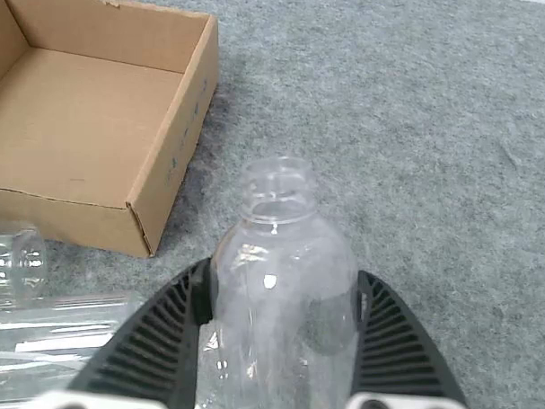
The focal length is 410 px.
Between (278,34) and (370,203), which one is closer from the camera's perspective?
(370,203)

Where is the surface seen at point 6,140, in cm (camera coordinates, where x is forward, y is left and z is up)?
(27.0, 17.7, 4.2)

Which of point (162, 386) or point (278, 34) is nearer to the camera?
point (162, 386)

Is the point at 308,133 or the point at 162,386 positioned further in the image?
the point at 308,133

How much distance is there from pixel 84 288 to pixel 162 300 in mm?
135

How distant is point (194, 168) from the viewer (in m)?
0.26

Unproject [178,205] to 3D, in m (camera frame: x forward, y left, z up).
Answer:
(0.248, 0.058, -0.001)

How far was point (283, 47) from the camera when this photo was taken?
1.107 feet

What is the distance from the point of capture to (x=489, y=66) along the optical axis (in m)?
0.34

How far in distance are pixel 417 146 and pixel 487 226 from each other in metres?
0.07

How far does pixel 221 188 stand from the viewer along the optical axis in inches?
10.02

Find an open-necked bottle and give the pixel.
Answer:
(279, 217)

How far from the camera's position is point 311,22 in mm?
361

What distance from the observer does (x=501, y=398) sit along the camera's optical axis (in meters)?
0.20

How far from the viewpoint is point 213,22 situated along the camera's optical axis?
0.876 feet

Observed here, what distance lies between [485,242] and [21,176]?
11.27 inches

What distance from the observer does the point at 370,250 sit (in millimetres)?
235

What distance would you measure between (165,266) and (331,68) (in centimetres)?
20.3
